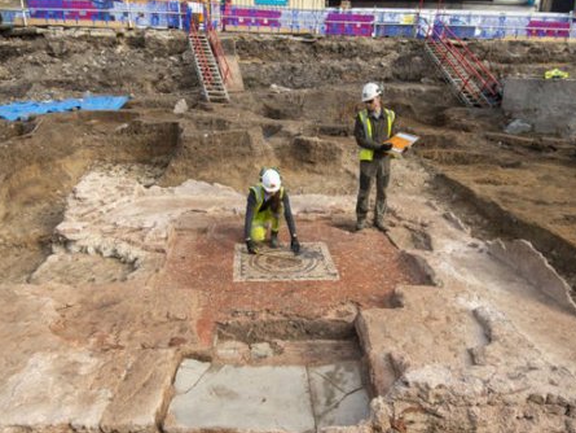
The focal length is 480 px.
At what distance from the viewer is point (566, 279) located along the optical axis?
221 inches

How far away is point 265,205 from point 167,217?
1.59 m

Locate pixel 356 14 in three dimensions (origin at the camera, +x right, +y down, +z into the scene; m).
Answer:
(2.87, -8.46, 20.23)

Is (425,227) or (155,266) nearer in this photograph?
(155,266)

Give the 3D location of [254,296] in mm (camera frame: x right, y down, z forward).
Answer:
(-325, 762, 4607)

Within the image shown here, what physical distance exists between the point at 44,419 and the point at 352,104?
41.9ft

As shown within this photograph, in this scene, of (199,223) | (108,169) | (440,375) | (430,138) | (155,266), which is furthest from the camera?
(430,138)

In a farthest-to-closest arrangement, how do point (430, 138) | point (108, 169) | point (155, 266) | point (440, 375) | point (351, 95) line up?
point (351, 95)
point (430, 138)
point (108, 169)
point (155, 266)
point (440, 375)

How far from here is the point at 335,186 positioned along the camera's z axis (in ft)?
29.4

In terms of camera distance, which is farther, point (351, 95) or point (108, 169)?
point (351, 95)

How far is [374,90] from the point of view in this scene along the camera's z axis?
5897mm

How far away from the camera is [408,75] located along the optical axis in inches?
716

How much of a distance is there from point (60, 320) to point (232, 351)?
148 cm

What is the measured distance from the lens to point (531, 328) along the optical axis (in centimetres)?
409

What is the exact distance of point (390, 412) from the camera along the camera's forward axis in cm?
298

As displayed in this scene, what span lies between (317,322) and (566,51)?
74.5 ft

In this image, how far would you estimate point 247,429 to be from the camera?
9.86 ft

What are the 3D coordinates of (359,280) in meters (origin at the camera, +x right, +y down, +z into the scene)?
(0.73, 0.66, 4.96)

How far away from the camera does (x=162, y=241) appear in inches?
221

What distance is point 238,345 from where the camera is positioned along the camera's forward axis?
404 centimetres

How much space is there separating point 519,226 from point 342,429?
499 cm

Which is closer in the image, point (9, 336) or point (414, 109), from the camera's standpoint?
point (9, 336)

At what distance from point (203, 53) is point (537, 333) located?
1395 cm
